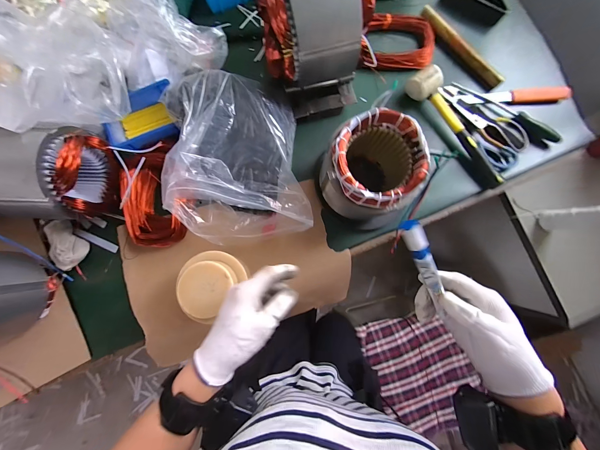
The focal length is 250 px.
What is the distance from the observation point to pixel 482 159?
52.9cm

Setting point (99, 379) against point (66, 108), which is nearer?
point (66, 108)

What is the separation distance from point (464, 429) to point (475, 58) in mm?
670

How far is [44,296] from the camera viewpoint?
0.49m

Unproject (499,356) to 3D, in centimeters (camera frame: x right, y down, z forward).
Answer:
(19.5, 12.9, 24.9)

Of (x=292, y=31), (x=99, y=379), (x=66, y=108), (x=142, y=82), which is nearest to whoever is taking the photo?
(x=292, y=31)

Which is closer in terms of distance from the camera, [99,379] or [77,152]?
[77,152]

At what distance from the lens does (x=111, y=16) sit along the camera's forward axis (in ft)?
1.42

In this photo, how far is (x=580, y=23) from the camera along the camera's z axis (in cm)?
80.6

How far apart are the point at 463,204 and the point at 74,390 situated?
185.5cm

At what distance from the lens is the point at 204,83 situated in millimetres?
462

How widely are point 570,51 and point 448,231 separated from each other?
2.274ft

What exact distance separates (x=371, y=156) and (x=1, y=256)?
72.2 centimetres

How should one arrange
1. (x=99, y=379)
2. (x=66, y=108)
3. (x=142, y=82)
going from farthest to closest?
(x=99, y=379), (x=142, y=82), (x=66, y=108)

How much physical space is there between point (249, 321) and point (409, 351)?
2.355 feet

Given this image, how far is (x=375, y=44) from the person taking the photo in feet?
2.00

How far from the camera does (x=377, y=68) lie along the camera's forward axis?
550 mm

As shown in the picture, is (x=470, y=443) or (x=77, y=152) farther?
(x=77, y=152)

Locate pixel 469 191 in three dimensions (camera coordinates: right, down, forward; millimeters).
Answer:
(367, -72, 551)

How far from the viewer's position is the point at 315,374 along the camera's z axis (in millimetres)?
444

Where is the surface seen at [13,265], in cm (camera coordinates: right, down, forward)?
(-51.5, 7.3, 45.7)

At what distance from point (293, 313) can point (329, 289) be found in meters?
0.12

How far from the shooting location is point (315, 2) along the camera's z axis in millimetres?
349
